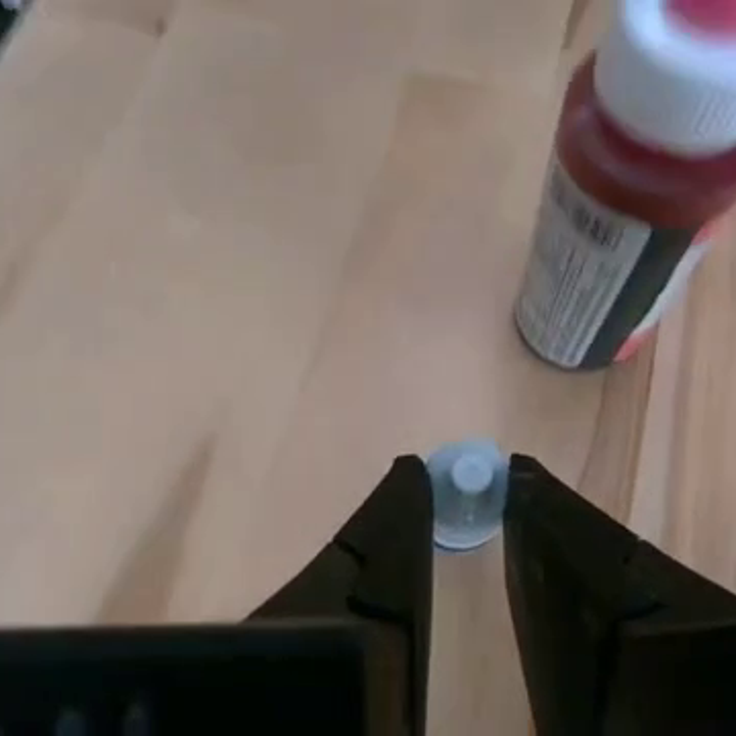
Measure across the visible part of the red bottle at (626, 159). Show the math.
Real size ~ 3.1 cm
Endpoints: (557, 132), (734, 201)
Size in pixels = sqrt((734 - 557)**2 + (201 - 132)**2) = 190 px
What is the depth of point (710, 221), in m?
0.11
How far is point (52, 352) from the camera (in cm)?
17.7
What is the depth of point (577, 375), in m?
0.17
